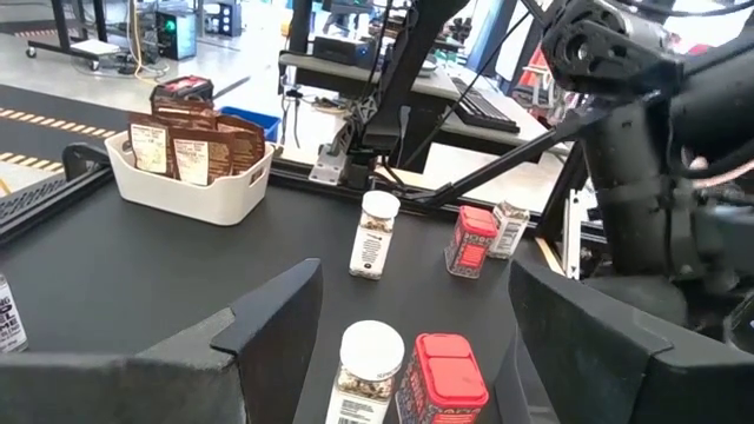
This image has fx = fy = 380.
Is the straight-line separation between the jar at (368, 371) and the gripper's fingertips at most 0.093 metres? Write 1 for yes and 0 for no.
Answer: 0
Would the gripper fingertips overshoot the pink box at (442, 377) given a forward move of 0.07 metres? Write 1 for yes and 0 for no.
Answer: 0
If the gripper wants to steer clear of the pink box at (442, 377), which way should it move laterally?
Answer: left
